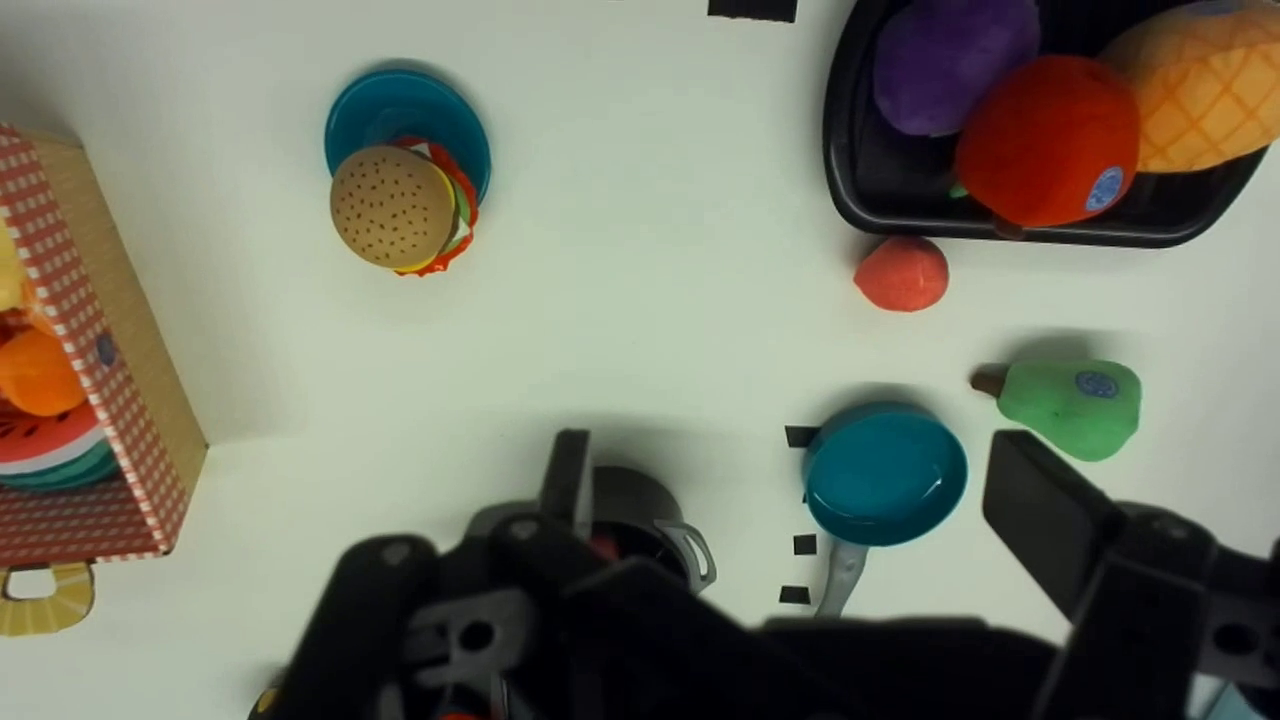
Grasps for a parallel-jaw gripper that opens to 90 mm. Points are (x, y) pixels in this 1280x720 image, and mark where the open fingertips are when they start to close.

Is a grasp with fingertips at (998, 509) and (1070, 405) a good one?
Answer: No

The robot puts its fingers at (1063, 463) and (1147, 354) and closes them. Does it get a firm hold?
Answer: Yes

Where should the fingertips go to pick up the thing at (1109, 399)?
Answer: [[1050, 459], [1137, 348]]

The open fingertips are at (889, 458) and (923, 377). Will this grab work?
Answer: Yes

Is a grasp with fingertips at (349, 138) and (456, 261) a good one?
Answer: Yes

